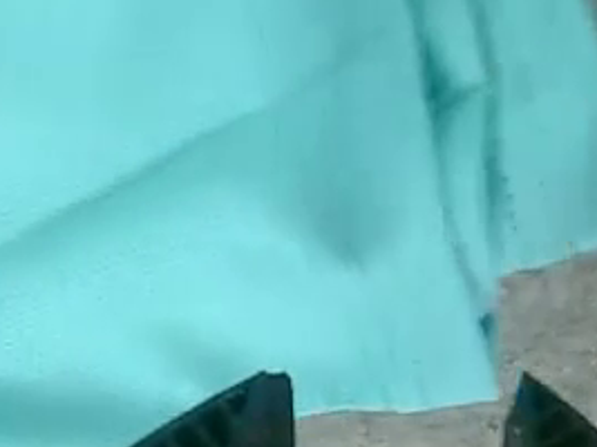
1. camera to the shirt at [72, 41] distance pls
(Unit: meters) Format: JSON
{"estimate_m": 0.148}
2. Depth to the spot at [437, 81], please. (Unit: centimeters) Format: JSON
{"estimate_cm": 14.5}
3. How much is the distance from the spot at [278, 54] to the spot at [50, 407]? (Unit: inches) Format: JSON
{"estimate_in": 3.1}
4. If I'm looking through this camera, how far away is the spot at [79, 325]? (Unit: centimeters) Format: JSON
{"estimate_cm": 17.3}
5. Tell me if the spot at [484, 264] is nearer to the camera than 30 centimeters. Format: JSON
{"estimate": true}
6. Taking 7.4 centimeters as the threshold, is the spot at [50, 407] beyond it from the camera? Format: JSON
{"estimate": true}
